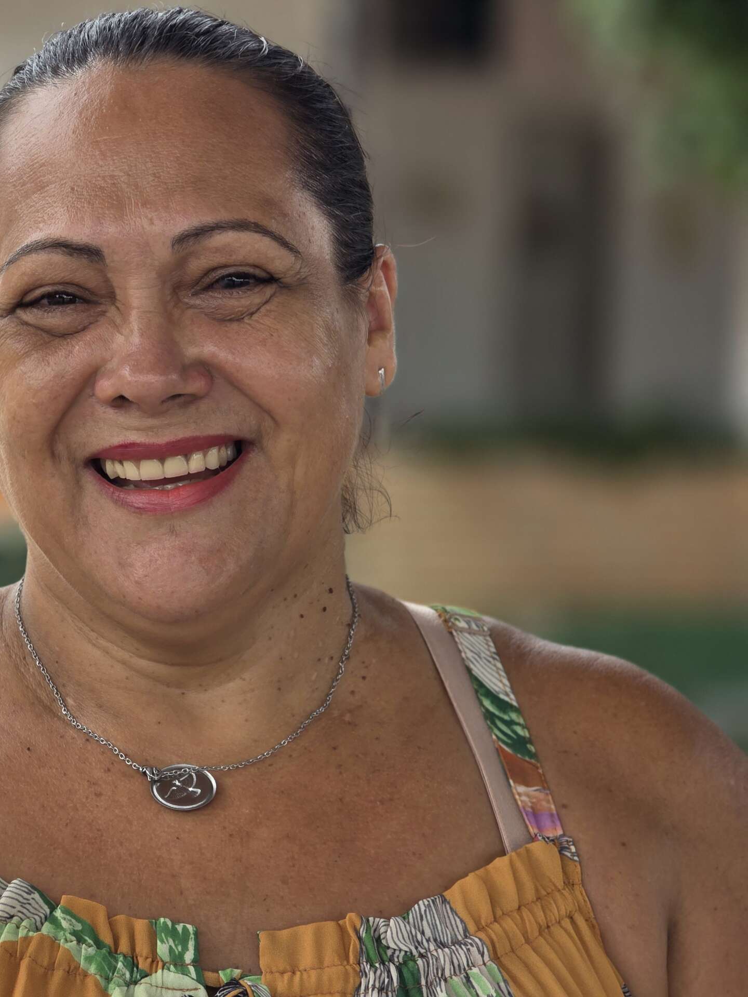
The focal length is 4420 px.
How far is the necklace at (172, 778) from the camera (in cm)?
164.0
